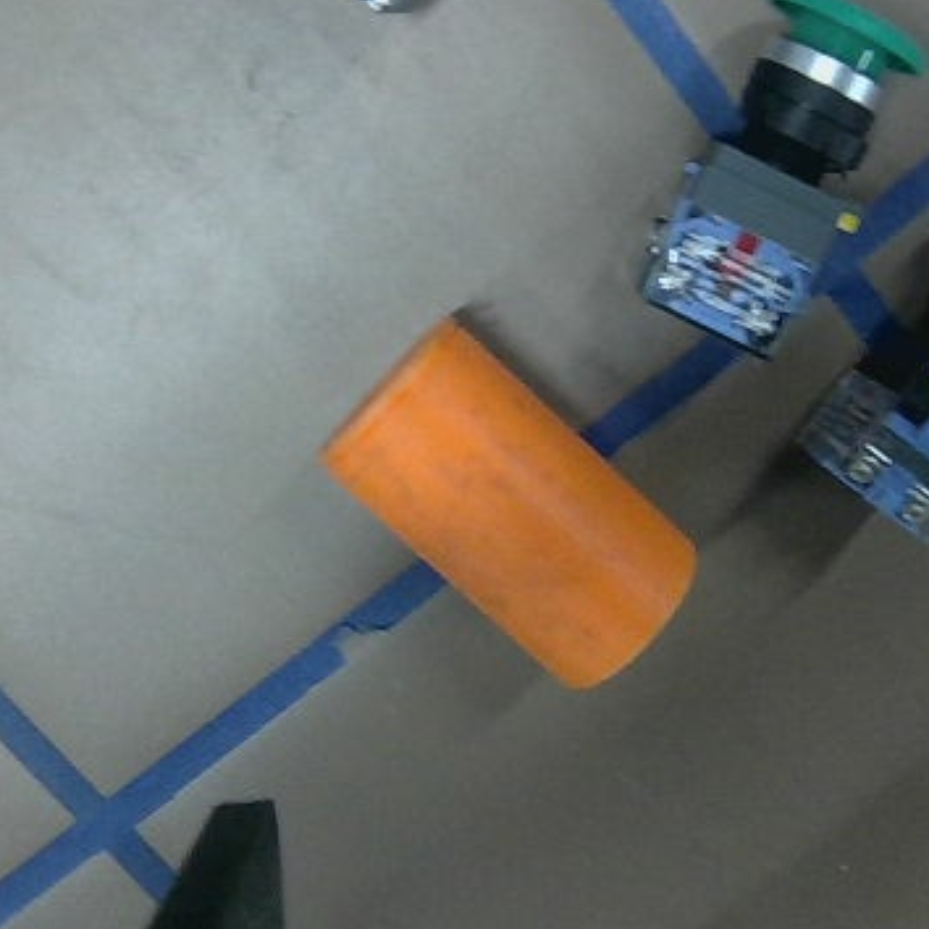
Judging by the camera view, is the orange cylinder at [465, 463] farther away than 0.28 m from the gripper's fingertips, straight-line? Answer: No
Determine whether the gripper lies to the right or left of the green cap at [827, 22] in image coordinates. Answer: Left
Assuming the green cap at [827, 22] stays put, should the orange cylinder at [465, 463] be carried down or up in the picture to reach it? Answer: Up
